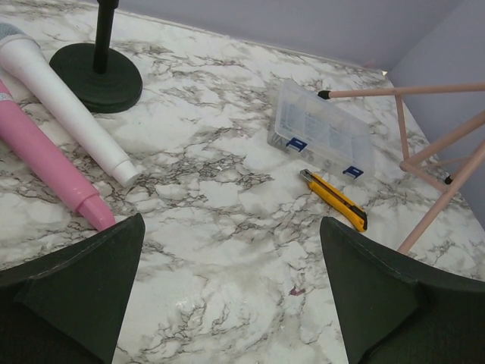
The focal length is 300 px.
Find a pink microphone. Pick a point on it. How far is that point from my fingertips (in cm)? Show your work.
Where the fingertips would meet: pixel (231, 223), depth: about 14.9 cm
Pink microphone: pixel (20, 133), depth: about 29.7 cm
Ahead = object depth - fingertip depth = 29.7 - 14.9 = 14.8 cm
Right of the fingertips: about -22.0 cm
Down from the fingertips: about -7.2 cm
Straight-line distance = sqrt(ahead^2 + right^2 + down^2) = sqrt(14.8^2 + (-22.0)^2 + (-7.2)^2) = 27.5 cm
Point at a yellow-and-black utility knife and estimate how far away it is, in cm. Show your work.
Location: (330, 195)
Edge pixels: (303, 170), (367, 226)
Apparent span = sqrt((367 - 303)^2 + (226 - 170)^2) = 85 px
Physical span: about 14.0 cm
Distance = focal length * physical span / apparent span = 300 * 14.0 / 85 = 49.4 cm
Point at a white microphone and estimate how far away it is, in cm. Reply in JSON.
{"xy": [23, 60], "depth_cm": 33.0}
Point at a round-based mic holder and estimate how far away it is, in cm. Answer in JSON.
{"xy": [103, 79], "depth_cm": 39.0}
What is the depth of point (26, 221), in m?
0.291
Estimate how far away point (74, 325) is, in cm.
8.9
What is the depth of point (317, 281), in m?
0.411
